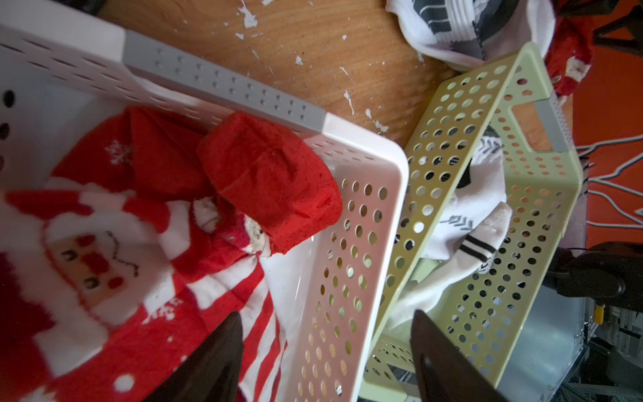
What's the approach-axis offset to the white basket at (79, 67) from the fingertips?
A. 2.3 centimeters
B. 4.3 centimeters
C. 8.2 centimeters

B

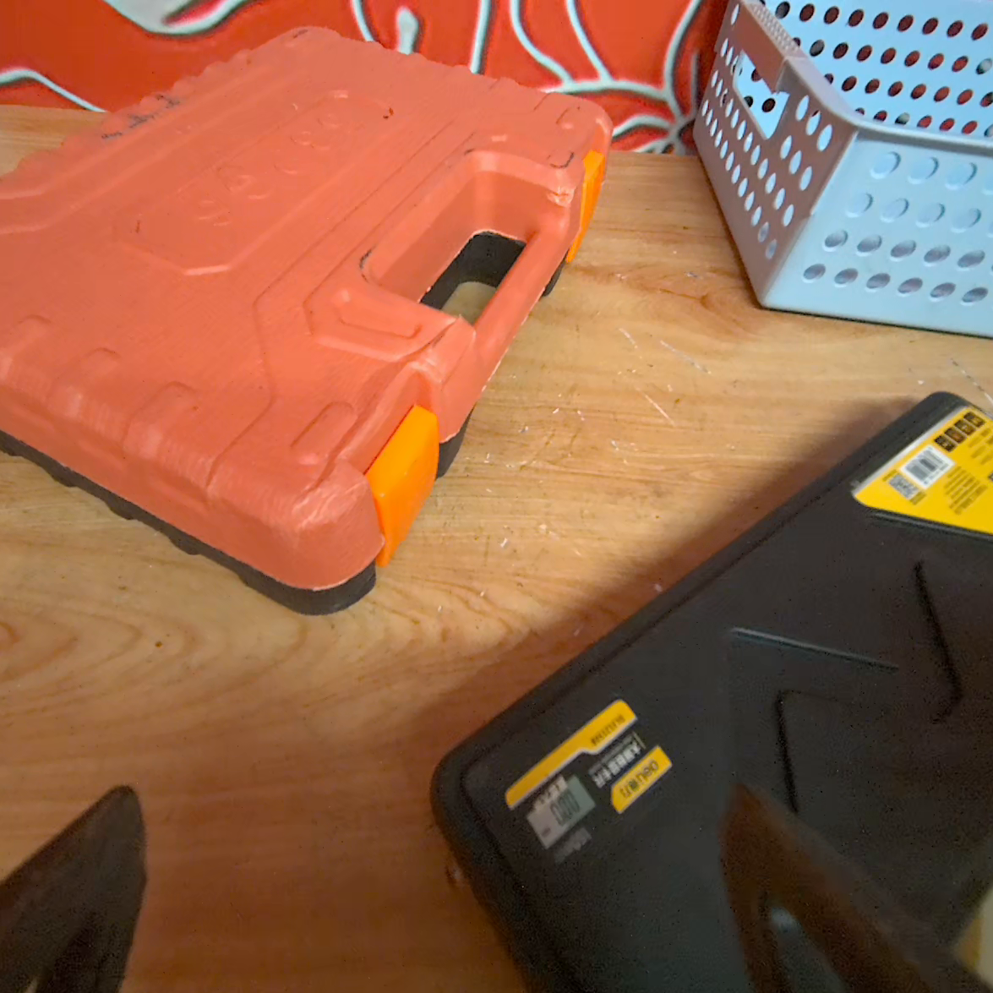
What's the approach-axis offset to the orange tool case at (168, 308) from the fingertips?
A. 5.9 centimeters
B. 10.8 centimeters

B

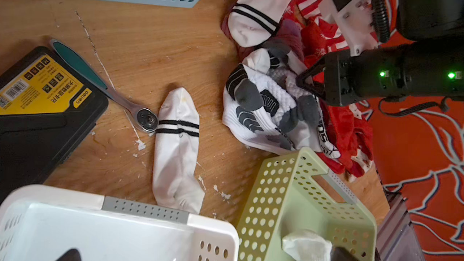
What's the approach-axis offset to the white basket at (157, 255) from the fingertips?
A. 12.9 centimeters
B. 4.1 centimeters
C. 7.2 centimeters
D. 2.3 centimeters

A

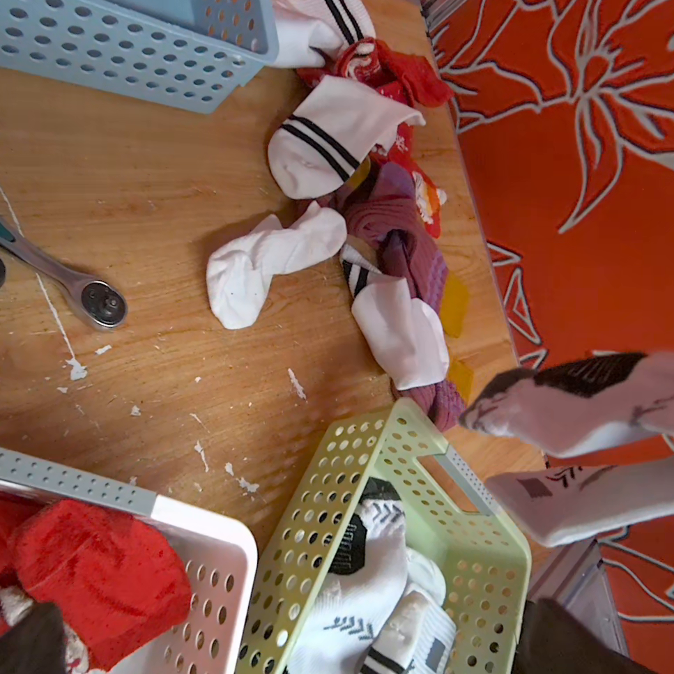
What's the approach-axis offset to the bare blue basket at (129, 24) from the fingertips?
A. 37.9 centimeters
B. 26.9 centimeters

B

